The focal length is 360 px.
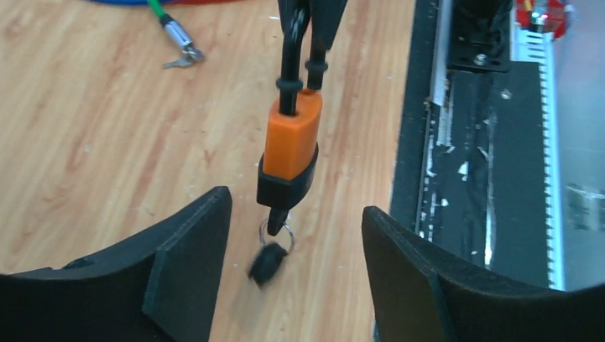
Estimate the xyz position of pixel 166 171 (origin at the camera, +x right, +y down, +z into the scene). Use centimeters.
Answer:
(-15.2, 0.0, 40.0)

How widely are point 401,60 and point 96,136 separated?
37.8cm

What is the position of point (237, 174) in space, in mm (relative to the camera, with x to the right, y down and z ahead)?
(-72, 4, 394)

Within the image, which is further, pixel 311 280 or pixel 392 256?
pixel 311 280

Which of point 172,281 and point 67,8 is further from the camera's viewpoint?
point 67,8

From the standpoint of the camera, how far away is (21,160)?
1.363 ft

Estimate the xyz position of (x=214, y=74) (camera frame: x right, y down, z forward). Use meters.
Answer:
(-0.111, -0.121, 0.449)

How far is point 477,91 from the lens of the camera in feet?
1.371

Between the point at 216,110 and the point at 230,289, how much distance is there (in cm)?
20.5

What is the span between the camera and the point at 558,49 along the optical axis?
17.07 inches

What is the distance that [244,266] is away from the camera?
0.356 m

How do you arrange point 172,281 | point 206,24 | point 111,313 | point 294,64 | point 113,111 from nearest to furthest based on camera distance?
point 111,313 → point 172,281 → point 294,64 → point 113,111 → point 206,24

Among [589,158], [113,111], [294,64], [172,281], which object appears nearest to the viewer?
[172,281]

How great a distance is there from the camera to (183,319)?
0.099 meters

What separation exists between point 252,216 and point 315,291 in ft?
0.317

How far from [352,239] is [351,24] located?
0.279 meters

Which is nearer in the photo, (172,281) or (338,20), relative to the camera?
(172,281)

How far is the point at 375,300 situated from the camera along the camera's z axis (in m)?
0.126

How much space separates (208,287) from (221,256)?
21 mm

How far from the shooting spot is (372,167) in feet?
1.280

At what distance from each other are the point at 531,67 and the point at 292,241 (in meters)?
0.341

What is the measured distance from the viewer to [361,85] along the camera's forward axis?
0.431 meters

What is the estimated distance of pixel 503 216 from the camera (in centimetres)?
35.9
